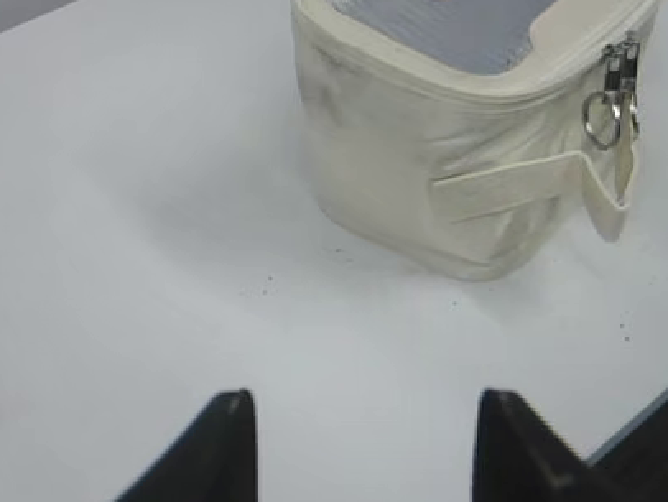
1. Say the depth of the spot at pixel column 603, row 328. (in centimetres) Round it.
It's 43cm away.
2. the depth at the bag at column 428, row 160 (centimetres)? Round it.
About 39cm from the camera.
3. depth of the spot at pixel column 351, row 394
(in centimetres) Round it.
42cm.
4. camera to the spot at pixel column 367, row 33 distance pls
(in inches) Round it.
15in or so.
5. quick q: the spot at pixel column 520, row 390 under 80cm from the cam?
Yes.
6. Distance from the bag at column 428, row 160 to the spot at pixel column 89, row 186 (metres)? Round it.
Straight line: 0.26m.
